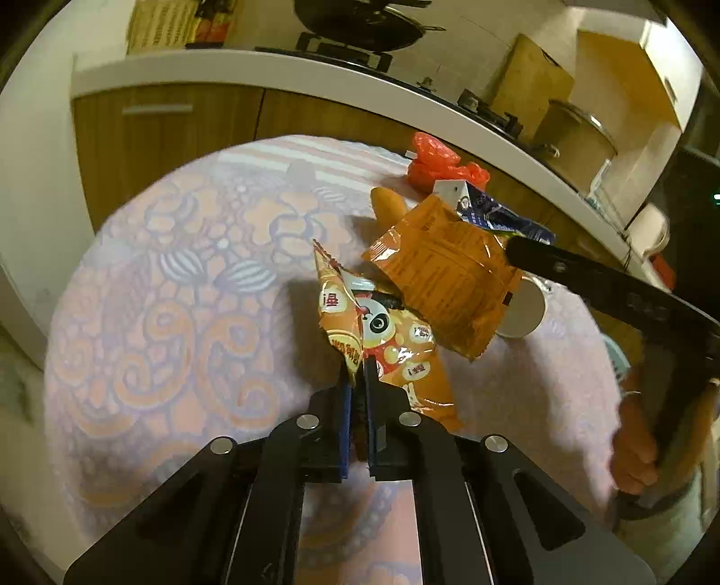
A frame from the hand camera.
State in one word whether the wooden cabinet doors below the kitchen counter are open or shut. Shut
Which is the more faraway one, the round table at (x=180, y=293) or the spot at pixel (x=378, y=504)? the round table at (x=180, y=293)
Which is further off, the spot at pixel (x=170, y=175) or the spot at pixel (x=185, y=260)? the spot at pixel (x=170, y=175)
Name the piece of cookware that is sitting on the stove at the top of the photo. A black wok or pan
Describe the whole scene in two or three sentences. A black gripper reaches over a round table with a pastel floral covering, holding or touching an orange snack packet with a cartoon face. Other packets, a red plastic bag and a white round item sit near the far right side of the table, and a second dark gripper with a person's hand near it comes in from the right. Behind the table is a kitchen counter with wooden cabinets, a stove and cookware.
